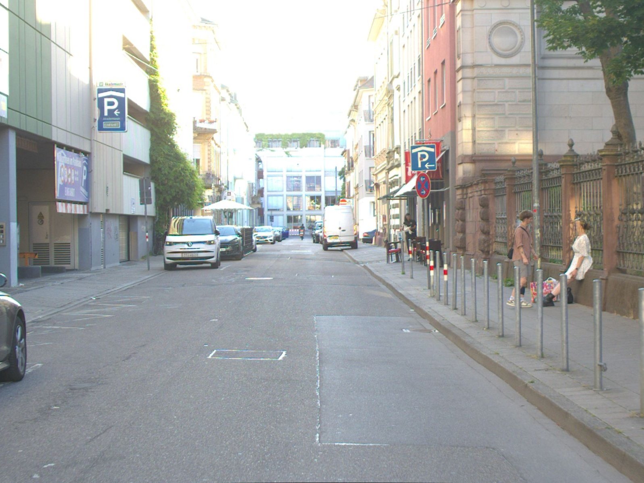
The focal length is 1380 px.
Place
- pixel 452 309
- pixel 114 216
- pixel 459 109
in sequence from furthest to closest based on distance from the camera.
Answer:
1. pixel 114 216
2. pixel 459 109
3. pixel 452 309

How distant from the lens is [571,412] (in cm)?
1108

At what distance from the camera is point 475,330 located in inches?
771

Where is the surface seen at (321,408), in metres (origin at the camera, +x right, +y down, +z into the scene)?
(-0.01, 1.41, 11.69)

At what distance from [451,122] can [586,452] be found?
121ft

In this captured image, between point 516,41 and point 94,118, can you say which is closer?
point 516,41

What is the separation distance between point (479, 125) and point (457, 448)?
31.1 metres

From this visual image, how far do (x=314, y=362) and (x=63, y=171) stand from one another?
3223cm

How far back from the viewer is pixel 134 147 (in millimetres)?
53485

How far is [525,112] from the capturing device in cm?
4000

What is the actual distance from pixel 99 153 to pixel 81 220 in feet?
7.62

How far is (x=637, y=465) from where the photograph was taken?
28.7 feet

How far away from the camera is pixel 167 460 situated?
9.12 metres

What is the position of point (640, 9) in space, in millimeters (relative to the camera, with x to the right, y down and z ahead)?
(4656, -3375, 20154)

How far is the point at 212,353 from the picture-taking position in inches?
656

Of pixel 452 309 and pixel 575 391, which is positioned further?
pixel 452 309

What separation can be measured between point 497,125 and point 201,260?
1318cm

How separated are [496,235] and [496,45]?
7266 mm

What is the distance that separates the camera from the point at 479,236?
40.0 meters

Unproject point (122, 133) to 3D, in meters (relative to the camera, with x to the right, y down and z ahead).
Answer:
(-7.31, -3.95, 50.65)

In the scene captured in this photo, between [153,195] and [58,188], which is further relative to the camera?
[153,195]

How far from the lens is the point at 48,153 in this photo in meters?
44.1

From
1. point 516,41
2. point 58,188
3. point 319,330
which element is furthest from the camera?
point 58,188
